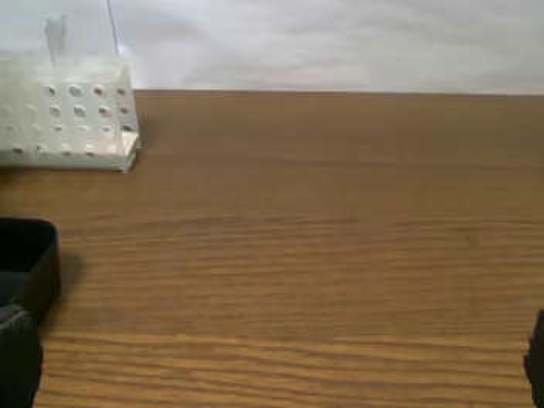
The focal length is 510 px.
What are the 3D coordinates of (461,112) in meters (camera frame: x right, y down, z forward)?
(0.215, -0.105, 0.563)

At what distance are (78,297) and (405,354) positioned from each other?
0.211m

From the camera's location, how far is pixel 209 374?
0.286 meters

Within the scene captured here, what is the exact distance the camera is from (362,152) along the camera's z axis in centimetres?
49.2

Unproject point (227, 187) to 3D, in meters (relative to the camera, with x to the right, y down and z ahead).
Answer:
(-0.038, -0.014, 0.443)

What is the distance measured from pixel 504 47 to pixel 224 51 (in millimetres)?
327

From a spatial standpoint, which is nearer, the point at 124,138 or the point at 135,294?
the point at 135,294

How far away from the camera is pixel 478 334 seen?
0.307 meters

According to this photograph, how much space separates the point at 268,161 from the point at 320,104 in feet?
0.479

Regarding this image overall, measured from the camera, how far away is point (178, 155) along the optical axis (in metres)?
0.489

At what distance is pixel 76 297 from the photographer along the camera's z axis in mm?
336

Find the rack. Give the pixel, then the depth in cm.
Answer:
[30,118], 45.0 cm

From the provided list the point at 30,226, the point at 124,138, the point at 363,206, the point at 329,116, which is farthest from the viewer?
the point at 329,116

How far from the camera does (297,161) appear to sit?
1.564ft

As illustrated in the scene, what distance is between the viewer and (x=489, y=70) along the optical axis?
588 mm

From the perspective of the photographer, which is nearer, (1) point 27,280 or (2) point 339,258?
(1) point 27,280

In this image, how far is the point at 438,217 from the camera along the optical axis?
0.404 meters

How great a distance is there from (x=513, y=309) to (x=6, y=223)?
0.334 meters
